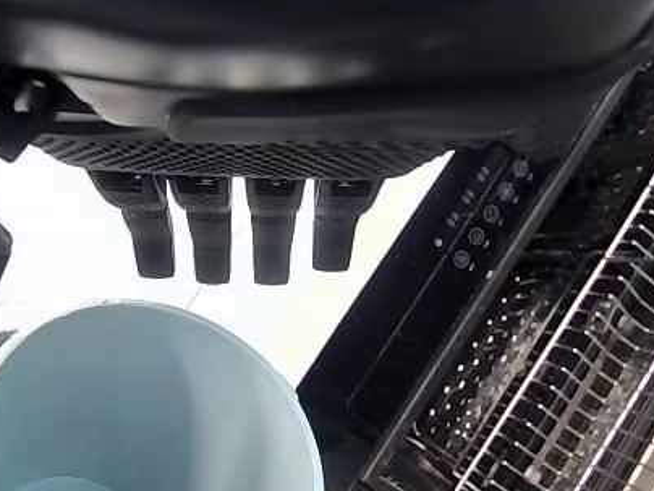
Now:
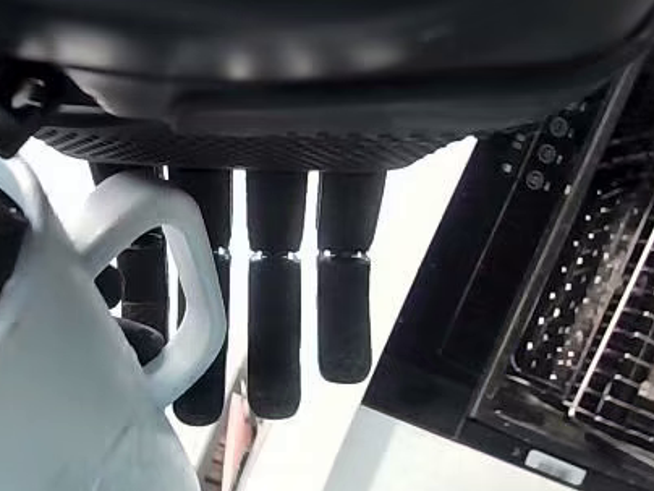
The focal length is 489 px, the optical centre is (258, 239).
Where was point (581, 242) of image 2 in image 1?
[495, 322]
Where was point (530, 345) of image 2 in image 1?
[432, 411]
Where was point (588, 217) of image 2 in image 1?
[504, 300]
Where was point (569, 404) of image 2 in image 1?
[458, 476]
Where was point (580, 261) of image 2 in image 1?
[490, 340]
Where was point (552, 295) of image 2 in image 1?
[460, 367]
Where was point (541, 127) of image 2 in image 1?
[476, 209]
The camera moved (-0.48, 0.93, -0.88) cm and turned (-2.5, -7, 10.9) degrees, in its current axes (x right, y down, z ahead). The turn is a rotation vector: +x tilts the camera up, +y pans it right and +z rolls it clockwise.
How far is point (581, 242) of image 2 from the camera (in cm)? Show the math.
Same point in image 1: (495, 322)
Lens distortion: small
Corrected for the turn = (495, 322) rotated by (2.5, 7, -10.9) degrees = (583, 250)
Parallax in y = 250 - 242 = 8 px, too small to triangulate
Estimated depth: about 48.7 cm
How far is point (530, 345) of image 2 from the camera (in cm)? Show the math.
Same point in image 1: (432, 411)
Lens distortion: small
Corrected for the turn = (432, 411) rotated by (2.5, 7, -10.9) degrees = (529, 353)
Parallax in y = 353 - 345 = 8 px, too small to triangulate
Estimated depth: about 48.7 cm
